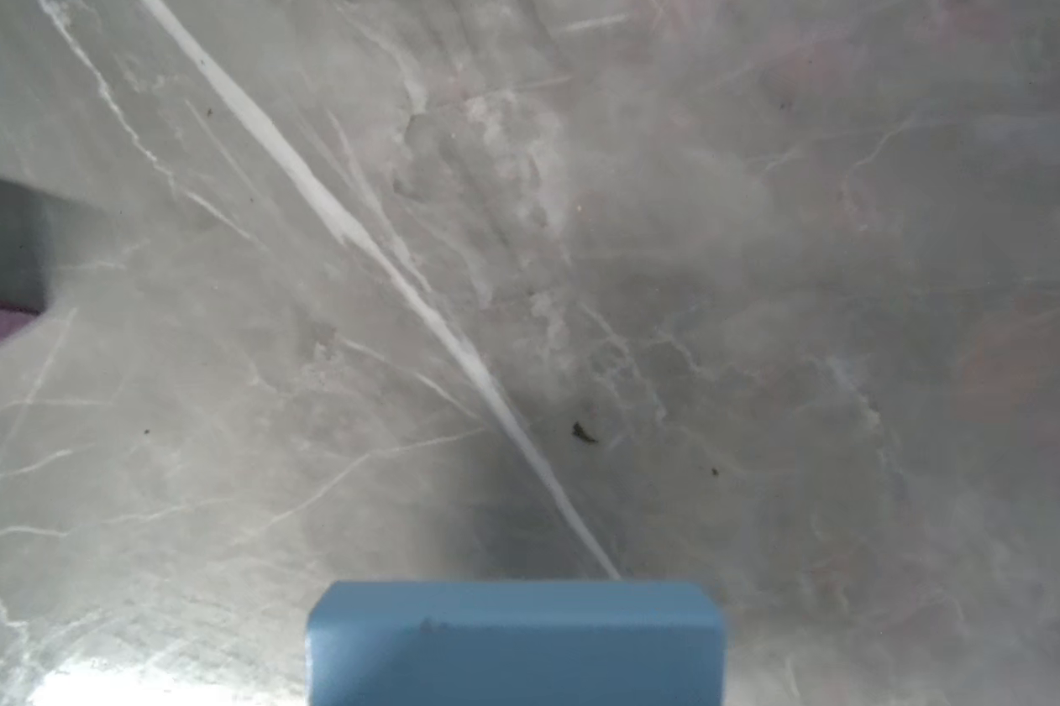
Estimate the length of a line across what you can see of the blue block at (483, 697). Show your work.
Actual span: about 5.8 cm
Edges: (309, 699), (721, 695)
Span in the image = sqrt((721 - 309)^2 + (699 - 695)^2) = 412 px
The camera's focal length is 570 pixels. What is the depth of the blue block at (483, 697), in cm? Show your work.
Distance from the camera = focal length * actual span / span in the image = 570 * 5.8 / 412 = 8.0 cm
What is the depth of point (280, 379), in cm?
12.3
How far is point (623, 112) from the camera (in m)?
0.123
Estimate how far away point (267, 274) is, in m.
0.122
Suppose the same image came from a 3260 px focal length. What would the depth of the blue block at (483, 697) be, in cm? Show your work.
Distance from the camera = focal length * actual span / span in the image = 3260 * 5.8 / 412 = 45.9 cm
